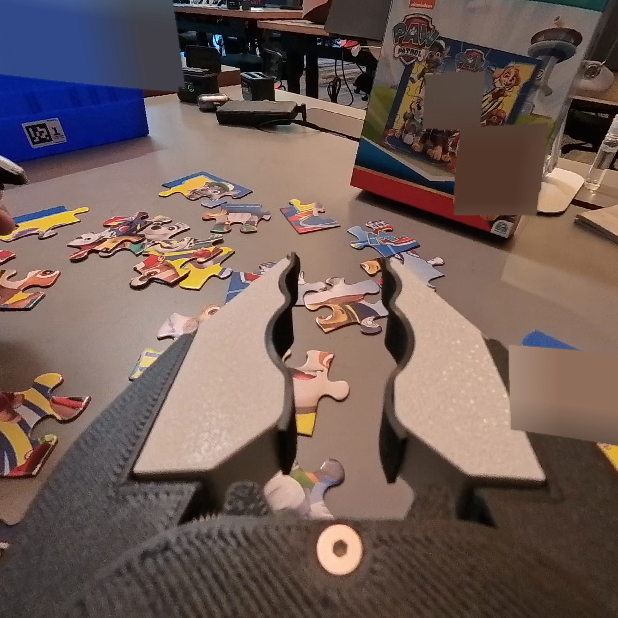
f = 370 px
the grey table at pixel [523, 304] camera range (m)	0.273
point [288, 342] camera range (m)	0.111
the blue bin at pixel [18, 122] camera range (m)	0.464
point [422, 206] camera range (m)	0.370
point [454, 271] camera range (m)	0.309
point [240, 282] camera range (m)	0.298
